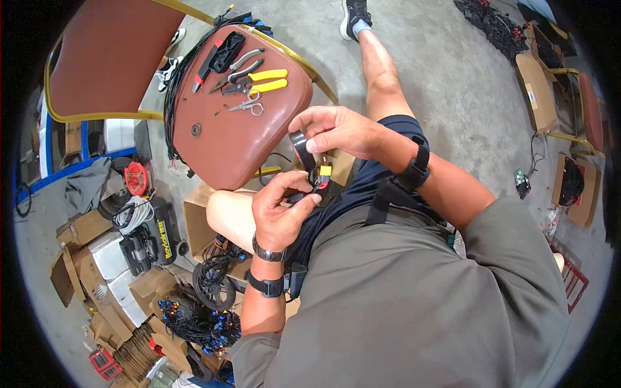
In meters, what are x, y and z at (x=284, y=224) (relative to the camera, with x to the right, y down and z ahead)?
(-0.042, 0.038, 0.272)

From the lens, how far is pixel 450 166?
0.256 metres

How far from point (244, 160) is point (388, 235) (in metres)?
0.347

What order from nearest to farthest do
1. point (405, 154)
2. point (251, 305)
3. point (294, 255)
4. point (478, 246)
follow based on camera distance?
1. point (478, 246)
2. point (405, 154)
3. point (251, 305)
4. point (294, 255)

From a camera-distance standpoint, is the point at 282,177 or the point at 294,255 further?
the point at 294,255

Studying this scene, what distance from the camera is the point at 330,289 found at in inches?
9.73

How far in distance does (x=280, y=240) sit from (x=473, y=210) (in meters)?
0.295

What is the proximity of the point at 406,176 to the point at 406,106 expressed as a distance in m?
0.289

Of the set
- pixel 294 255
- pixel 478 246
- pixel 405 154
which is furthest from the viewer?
pixel 294 255

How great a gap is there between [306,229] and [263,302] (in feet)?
0.689

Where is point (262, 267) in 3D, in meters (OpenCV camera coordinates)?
(-0.086, 0.114, 0.303)

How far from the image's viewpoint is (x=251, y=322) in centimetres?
30.3

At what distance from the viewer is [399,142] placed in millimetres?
263

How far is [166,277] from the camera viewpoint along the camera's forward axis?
1.219 metres

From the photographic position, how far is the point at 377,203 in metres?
0.347

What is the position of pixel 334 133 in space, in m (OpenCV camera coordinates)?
(0.026, -0.087, 0.260)

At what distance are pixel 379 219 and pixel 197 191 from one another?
76.8 cm

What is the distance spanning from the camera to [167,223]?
110.6 cm

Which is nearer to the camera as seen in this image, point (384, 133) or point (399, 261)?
point (399, 261)

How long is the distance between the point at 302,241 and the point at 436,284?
1.121 feet

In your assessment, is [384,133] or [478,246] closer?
[478,246]

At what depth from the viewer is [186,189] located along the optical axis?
1.090 meters

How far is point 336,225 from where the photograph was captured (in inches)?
14.78
